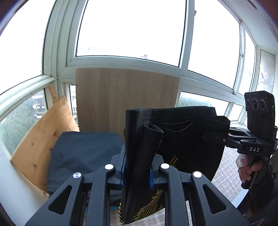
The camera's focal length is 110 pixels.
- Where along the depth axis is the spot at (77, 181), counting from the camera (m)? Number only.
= 0.061
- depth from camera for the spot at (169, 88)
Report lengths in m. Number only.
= 0.576
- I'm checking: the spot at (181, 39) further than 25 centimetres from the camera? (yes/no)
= Yes
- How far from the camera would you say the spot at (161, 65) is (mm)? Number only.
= 527
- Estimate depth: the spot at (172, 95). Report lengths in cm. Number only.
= 60.2
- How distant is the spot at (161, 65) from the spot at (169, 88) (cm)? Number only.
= 13.8
